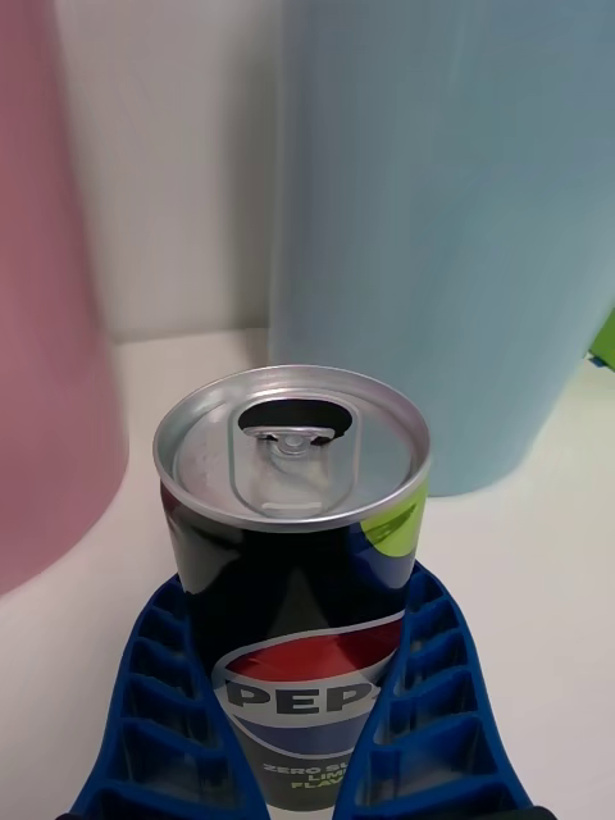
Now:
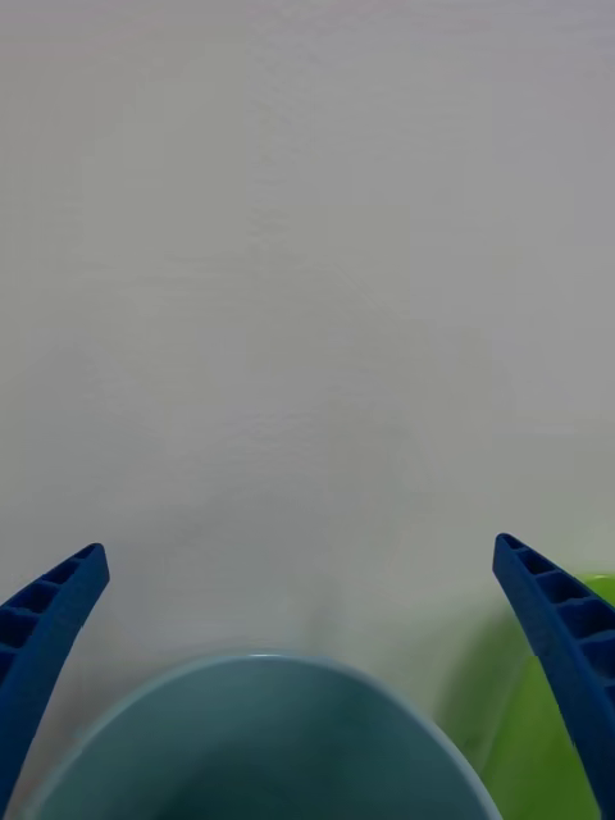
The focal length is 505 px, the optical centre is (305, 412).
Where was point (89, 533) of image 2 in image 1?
out of view
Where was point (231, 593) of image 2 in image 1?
out of view
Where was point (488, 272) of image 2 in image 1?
out of view
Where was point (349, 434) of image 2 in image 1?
out of view
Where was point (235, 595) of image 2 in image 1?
out of view
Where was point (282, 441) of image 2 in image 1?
out of view
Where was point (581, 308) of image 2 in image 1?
out of view
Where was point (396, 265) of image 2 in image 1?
out of view
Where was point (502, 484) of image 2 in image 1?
out of view
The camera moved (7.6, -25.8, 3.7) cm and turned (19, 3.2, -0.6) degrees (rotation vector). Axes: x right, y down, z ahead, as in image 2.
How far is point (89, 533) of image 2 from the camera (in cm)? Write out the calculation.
Match in image 1: out of view, so can't triangulate
Depth ≈ 19.0 cm
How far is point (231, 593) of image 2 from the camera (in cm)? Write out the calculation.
Match in image 1: out of view, so can't triangulate
Depth ≈ 22.6 cm
